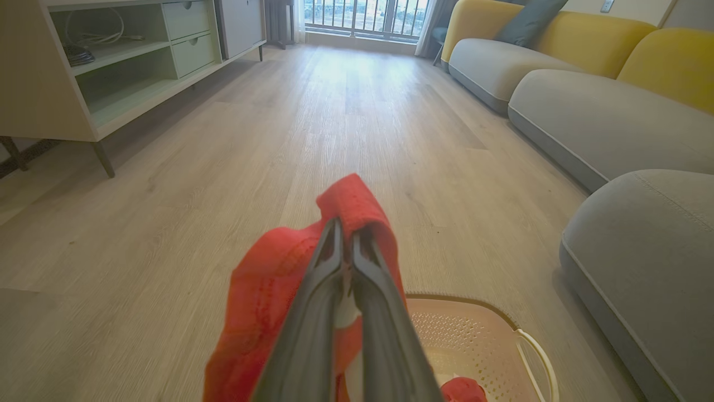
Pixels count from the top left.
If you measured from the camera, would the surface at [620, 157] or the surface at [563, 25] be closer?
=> surface at [620, 157]
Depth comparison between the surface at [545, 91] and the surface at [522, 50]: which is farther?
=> surface at [522, 50]
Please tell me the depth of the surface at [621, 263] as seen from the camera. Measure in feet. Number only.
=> 1.7
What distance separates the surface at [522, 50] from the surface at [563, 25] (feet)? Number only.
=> 1.4
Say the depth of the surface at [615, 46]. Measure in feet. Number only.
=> 5.2
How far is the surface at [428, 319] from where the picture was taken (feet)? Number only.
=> 1.7
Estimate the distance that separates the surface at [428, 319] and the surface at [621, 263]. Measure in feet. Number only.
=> 1.4
